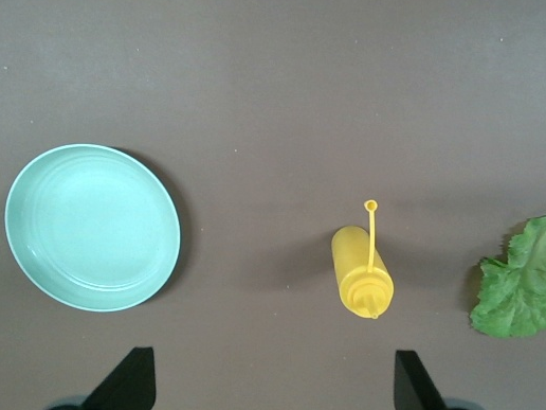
1. Counting items across the picture from one side, which side, right or left, should you count from for the yellow sauce bottle at [361, 272] to be counted before the lettuce leaf?
Options: left | right
left
2. Splitting the image with a vertical line between the lettuce leaf and the yellow sauce bottle at [361, 272], is the yellow sauce bottle at [361, 272] in the left or right part?
Options: left | right
left
